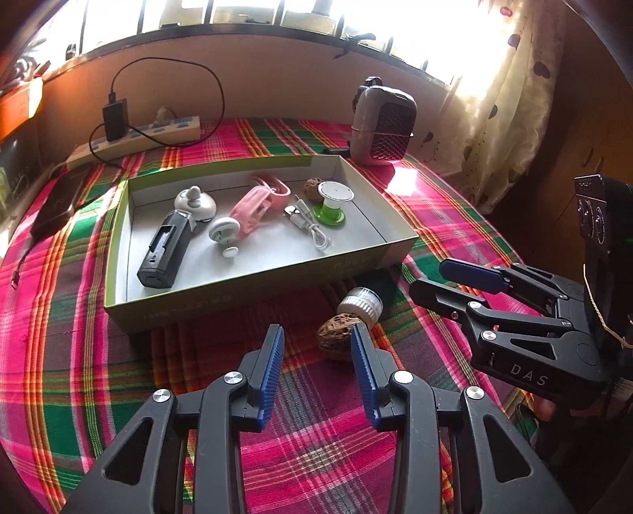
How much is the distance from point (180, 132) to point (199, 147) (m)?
0.051m
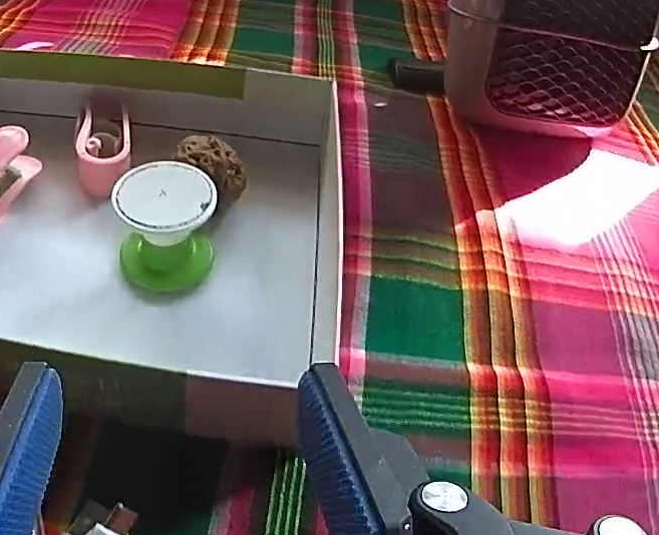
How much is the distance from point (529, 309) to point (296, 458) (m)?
0.112m
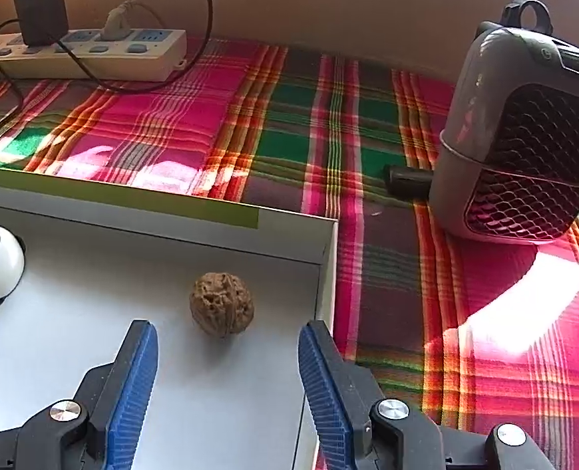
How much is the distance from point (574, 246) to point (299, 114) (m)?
0.249m
